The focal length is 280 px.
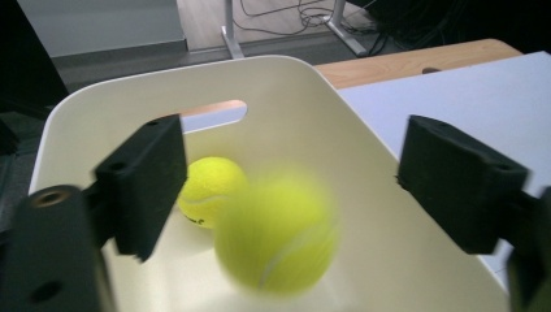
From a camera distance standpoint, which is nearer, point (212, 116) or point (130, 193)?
point (130, 193)

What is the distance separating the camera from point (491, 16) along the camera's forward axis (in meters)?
1.264

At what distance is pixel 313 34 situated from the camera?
2001 millimetres

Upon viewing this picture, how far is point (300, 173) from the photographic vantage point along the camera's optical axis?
0.289m

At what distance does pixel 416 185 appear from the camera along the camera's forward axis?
0.309 feet

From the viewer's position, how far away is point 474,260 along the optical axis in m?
0.131

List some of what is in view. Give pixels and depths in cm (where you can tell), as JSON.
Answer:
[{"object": "bin", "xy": [195, 72], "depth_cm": 21.0}, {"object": "blurred yellow tennis ball", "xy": [276, 237]}]

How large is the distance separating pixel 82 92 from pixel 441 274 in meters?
0.243

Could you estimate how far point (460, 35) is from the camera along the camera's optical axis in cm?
140.7

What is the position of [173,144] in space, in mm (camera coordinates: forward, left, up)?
(93, 34, 4)

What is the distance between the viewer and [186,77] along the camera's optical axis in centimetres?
21.0

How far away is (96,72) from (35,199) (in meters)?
1.788

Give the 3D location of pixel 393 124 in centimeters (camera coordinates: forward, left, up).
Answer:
(39.5, -16.5, 4.5)

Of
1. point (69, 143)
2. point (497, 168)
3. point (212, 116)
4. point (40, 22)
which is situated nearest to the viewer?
point (497, 168)

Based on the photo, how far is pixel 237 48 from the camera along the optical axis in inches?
67.06

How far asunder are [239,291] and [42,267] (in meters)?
0.218

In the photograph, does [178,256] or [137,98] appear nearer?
[137,98]

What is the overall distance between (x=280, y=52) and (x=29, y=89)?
128.1cm
